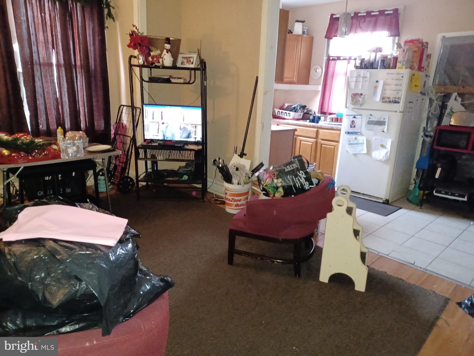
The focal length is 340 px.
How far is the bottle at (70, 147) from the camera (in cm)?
336.7
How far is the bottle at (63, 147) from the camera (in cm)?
331.5
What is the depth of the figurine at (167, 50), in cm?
389.3
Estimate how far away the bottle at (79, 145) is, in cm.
341.5
